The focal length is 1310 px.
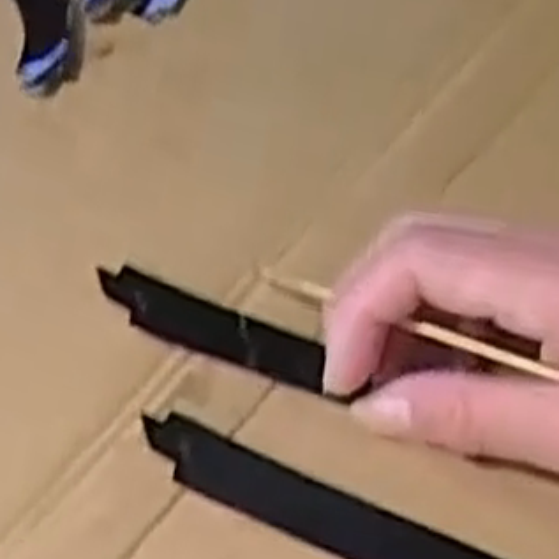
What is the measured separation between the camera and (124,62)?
458 mm

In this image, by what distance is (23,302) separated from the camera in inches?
14.64

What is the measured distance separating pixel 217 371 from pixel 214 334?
0.50 inches

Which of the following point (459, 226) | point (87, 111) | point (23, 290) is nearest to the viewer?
point (459, 226)

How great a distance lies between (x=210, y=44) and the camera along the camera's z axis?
0.488 meters

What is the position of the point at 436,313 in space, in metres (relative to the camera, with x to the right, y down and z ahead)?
(0.040, 0.009, 0.335)

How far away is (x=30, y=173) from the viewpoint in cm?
41.3

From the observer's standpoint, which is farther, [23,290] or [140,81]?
[140,81]

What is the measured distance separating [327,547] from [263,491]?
0.88 inches

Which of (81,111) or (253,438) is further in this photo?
(81,111)

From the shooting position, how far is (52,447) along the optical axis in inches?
13.73

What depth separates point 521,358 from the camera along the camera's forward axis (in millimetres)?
329

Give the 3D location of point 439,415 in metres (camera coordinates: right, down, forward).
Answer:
(0.042, 0.036, 0.344)

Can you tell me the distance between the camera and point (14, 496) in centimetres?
33.9

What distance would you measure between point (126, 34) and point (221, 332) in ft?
0.466

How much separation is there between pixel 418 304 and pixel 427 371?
22 millimetres

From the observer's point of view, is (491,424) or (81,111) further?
(81,111)

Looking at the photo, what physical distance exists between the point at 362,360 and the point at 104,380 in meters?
0.072

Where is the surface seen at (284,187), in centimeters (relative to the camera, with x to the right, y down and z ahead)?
(0.2, -3.0, 44.2)

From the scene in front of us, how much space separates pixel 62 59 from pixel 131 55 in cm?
2.7

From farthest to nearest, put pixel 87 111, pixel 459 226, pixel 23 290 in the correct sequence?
pixel 87 111
pixel 23 290
pixel 459 226

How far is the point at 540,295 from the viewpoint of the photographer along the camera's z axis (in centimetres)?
31.4

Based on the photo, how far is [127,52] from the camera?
46.1 centimetres
